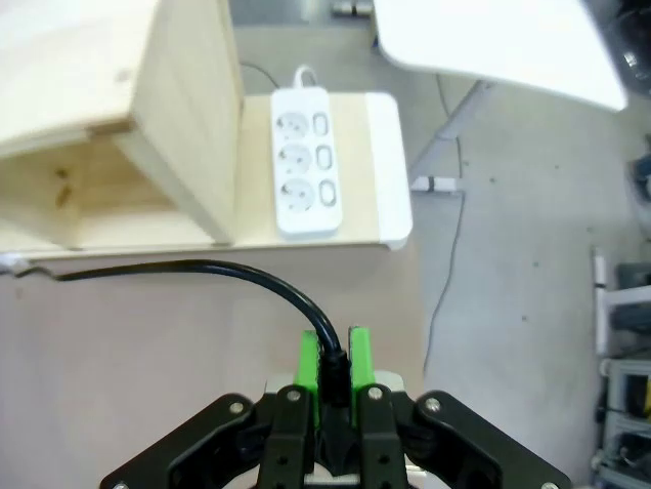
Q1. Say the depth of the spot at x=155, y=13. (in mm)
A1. Maybe 141 millimetres.

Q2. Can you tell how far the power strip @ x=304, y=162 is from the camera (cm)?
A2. Roughly 39.8 centimetres from the viewpoint.

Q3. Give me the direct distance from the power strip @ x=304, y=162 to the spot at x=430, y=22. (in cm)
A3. It comes to 42.9 centimetres.

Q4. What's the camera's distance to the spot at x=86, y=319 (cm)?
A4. About 42.7 centimetres.

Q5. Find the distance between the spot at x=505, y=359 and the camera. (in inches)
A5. Looks like 53.5 inches.

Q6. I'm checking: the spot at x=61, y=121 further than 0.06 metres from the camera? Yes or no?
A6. Yes

